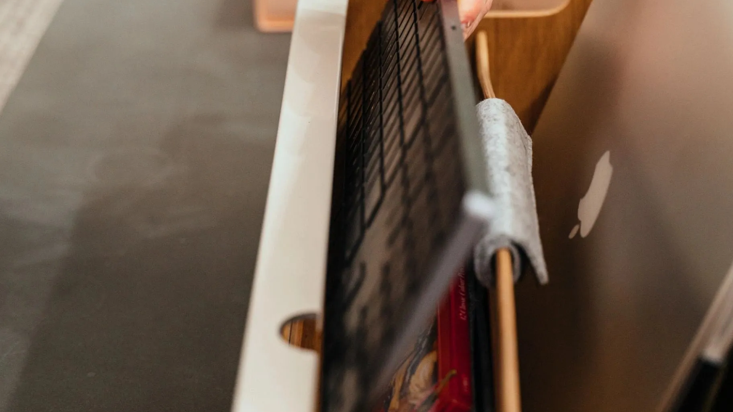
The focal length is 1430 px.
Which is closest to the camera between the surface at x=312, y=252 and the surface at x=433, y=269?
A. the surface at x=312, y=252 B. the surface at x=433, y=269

B.

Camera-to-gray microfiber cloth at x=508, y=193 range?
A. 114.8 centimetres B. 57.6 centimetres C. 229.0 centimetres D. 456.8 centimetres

B.

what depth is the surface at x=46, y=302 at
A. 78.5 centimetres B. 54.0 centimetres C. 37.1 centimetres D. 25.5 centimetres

A.

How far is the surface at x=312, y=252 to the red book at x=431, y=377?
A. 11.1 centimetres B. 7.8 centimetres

B.

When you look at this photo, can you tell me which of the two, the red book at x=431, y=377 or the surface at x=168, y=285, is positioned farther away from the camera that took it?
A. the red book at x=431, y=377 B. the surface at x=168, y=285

B.

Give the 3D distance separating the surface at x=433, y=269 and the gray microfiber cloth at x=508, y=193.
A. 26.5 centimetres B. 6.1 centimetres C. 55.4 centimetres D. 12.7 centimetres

D.

